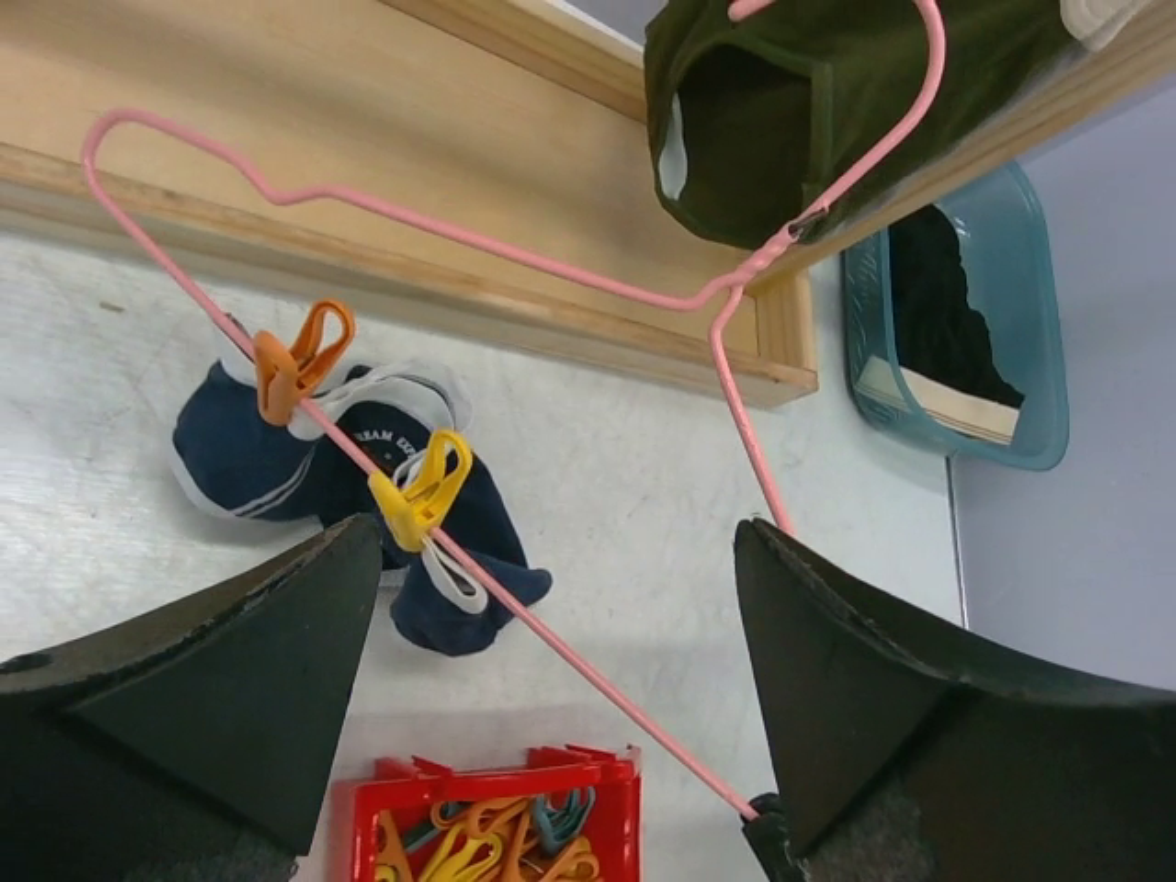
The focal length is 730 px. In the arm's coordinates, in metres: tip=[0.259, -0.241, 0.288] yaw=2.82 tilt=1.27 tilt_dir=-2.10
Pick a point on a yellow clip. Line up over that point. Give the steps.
Yellow clip: at (414, 509)
Where the gripper would land: (277, 617)
Offset right in the image: about 0.009 m
Offset up in the image: about 0.027 m
Image right, in the arm's axes = (cos(yaw), sin(yaw)) = (cos(2.82), sin(2.82)) = (-0.949, 0.316)
Image up, in the arm's axes = (-sin(yaw), cos(yaw)) = (-0.316, -0.949)
Move = offset right * image right + offset up * image up = 0.009 * (-0.949, 0.316) + 0.027 * (-0.316, -0.949) = (-0.017, -0.023) m
Target = tip + move = (0.259, -0.241) + (-0.017, -0.023) = (0.242, -0.264) m
Length of the move = sqrt((-0.017)^2 + (-0.023)^2) = 0.029 m
Lined up to begin with (within 0.02 m)? 0.029 >= 0.02, so no
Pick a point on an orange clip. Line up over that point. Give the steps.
Orange clip: at (291, 372)
Where the gripper would land: (277, 617)
Offset right in the image: about -0.036 m
Offset up in the image: about 0.073 m
Image right, in the arm's axes = (cos(yaw), sin(yaw)) = (cos(2.82), sin(2.82)) = (-0.949, 0.316)
Image up, in the arm's axes = (-sin(yaw), cos(yaw)) = (-0.316, -0.949)
Move = offset right * image right + offset up * image up = -0.036 * (-0.949, 0.316) + 0.073 * (-0.316, -0.949) = (0.011, -0.081) m
Target = tip + move = (0.259, -0.241) + (0.011, -0.081) = (0.270, -0.322) m
Length of the move = sqrt(0.011^2 + (-0.081)^2) = 0.082 m
Lined up to begin with (within 0.02 m)? 0.082 >= 0.02, so no
